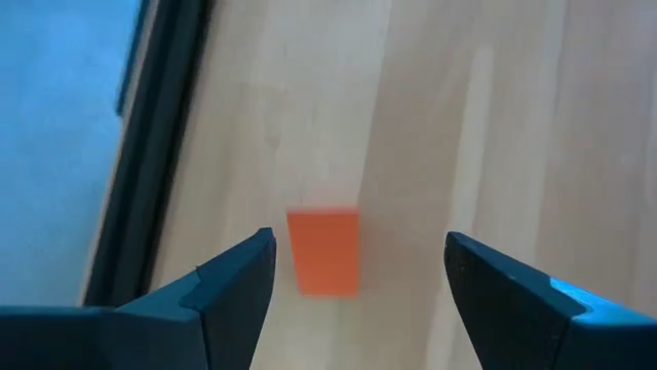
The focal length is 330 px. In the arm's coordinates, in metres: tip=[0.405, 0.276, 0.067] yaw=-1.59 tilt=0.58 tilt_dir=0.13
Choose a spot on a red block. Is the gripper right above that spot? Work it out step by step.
Red block: at (323, 252)
Spot straight below the gripper: (363, 252)
Error right in the image ≈ -0.019 m
Error up in the image ≈ 0.000 m
Image right, in the arm's axes = (cos(yaw), sin(yaw)) = (cos(-1.59), sin(-1.59)) = (-0.019, -1.000)
Image up, in the arm's axes = (-sin(yaw), cos(yaw)) = (1.000, -0.019)
Move = error right × image right + error up × image up = -0.019 × (-0.019, -1.000) + 0.000 × (1.000, -0.019) = (0.000, 0.019) m
Target = tip + move = (0.405, 0.276) + (0.000, 0.019) = (0.405, 0.295) m
Length of the move = √(0.000² + 0.019²) = 0.019 m
Lined up (within 0.02 m)? 0.019 < 0.02, so yes
